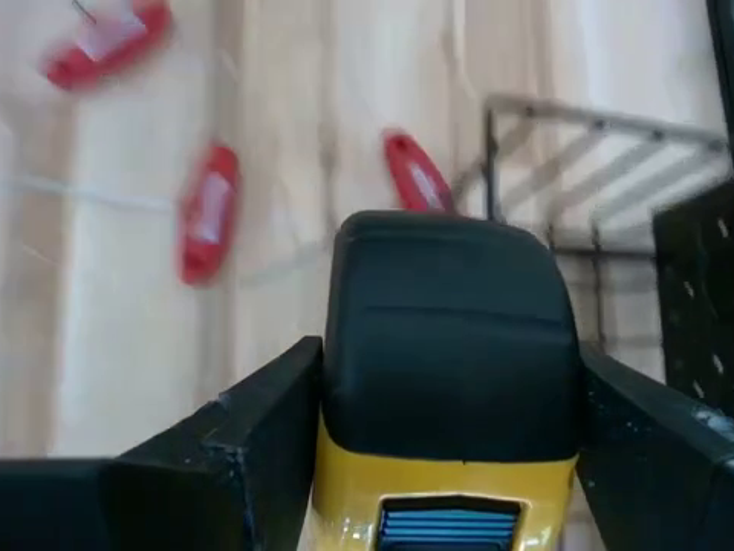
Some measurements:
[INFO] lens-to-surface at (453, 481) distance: 8.2cm.
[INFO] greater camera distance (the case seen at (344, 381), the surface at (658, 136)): The surface at (658, 136).
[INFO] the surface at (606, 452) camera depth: 7.9cm.
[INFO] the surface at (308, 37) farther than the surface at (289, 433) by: 22.7cm.
